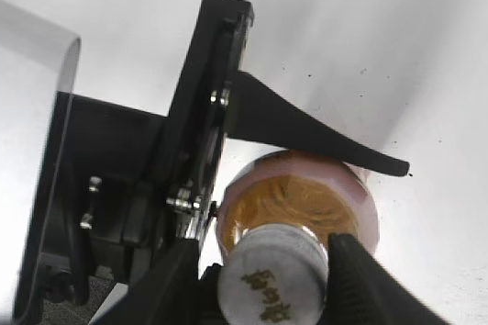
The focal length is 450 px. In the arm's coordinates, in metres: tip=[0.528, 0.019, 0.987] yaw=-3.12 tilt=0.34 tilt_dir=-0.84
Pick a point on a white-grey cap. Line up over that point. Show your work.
White-grey cap: at (272, 275)
Where the gripper would land: (263, 270)
Gap right in the image ≈ 0.004 m
Gap up in the image ≈ 0.001 m
Image right, in the arm's axes = (cos(yaw), sin(yaw)) = (cos(-3.12), sin(-3.12)) = (-1.000, -0.022)
Image up, in the arm's axes = (-sin(yaw), cos(yaw)) = (0.022, -1.000)
Move = gap right × image right + gap up × image up = 0.004 × (-1.000, -0.022) + 0.001 × (0.022, -1.000) = (-0.004, -0.001) m
New position = tip + move = (0.528, 0.019) + (-0.004, -0.001) = (0.524, 0.018) m
Distance to move = √((-0.004)² + (-0.001)²) = 0.004 m
Lined up to begin with (within 0.02 m)? 0.004 < 0.02, so yes
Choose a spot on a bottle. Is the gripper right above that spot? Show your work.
Bottle: at (293, 197)
Where the gripper would land: (263, 270)
Gap right in the image ≈ 0.003 m
Gap up in the image ≈ 0.013 m
Image right, in the arm's axes = (cos(yaw), sin(yaw)) = (cos(-3.12), sin(-3.12)) = (-1.000, -0.022)
Image up, in the arm's axes = (-sin(yaw), cos(yaw)) = (0.022, -1.000)
Move = gap right × image right + gap up × image up = 0.003 × (-1.000, -0.022) + 0.013 × (0.022, -1.000) = (-0.003, -0.013) m
New position = tip + move = (0.528, 0.019) + (-0.003, -0.013) = (0.525, 0.006) m
Distance to move = √((-0.003)² + (-0.013)²) = 0.013 m
Lined up (within 0.02 m)? 0.013 < 0.02, so yes
